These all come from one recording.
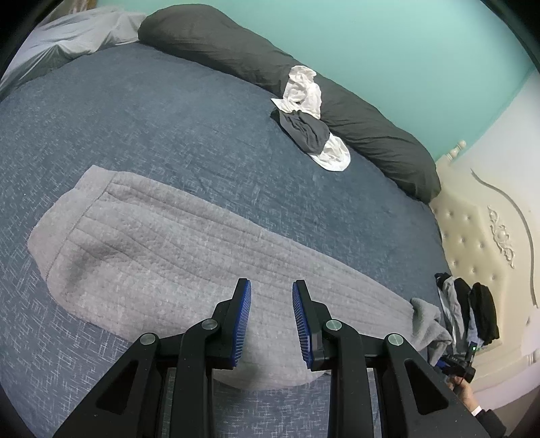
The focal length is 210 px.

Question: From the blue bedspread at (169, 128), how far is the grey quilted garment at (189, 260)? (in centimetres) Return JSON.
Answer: {"estimate_cm": 29.3}

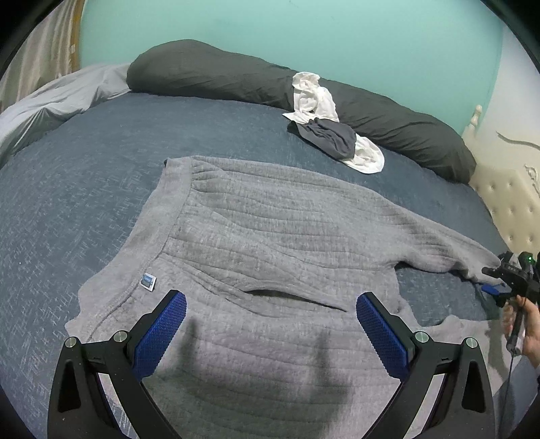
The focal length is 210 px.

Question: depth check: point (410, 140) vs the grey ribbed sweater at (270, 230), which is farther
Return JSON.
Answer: {"estimate": "point (410, 140)"}

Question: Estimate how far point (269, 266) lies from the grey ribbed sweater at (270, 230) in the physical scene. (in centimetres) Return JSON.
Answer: {"estimate_cm": 6.9}

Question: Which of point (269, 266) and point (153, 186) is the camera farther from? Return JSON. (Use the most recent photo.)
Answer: {"estimate": "point (153, 186)"}

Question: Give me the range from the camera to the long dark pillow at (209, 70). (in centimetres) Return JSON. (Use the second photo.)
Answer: {"estimate_cm": 58.6}

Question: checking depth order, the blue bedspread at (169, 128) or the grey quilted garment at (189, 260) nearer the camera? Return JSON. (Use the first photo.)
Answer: {"estimate": "grey quilted garment"}

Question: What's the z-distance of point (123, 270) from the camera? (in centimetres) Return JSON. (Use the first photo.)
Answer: {"estimate_cm": 17.4}

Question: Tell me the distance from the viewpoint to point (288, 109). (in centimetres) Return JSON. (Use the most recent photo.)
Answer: {"estimate_cm": 68.8}

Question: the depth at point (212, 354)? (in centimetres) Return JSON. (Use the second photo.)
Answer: {"estimate_cm": 13.9}

